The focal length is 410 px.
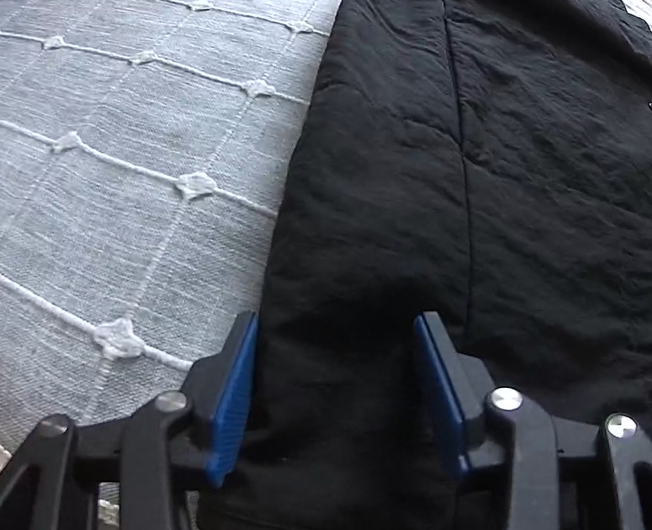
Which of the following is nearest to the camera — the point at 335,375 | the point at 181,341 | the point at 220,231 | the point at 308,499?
the point at 308,499

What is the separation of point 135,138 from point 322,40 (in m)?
0.15

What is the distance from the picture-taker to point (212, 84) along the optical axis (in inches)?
8.75

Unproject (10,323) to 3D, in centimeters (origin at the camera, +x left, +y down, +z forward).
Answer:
(13.5, 2.9, 13.7)

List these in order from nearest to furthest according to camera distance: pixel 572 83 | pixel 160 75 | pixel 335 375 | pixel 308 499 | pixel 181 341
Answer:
pixel 308 499, pixel 335 375, pixel 181 341, pixel 160 75, pixel 572 83

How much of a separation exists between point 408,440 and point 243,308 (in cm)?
8.5

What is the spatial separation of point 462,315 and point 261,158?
126 mm

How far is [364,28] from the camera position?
0.751 ft

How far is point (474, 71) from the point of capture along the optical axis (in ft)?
0.76

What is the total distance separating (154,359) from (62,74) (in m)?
0.20

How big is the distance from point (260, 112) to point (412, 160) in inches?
3.69

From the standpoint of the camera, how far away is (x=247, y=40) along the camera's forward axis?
247mm

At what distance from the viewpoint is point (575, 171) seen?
211 millimetres

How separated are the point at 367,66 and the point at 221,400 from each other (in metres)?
0.19

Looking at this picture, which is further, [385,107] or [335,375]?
[385,107]

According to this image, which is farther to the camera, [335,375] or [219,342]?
[219,342]

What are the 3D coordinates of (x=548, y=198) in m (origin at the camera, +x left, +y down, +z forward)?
(-0.120, -0.034, 0.197)

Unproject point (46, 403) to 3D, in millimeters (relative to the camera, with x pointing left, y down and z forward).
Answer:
(111, 58, 129)

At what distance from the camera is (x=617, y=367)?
0.15 meters

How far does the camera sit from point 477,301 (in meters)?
0.16

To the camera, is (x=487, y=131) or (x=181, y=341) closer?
(x=181, y=341)

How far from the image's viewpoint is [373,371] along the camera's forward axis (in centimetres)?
13.0

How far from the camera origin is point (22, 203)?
0.532 ft
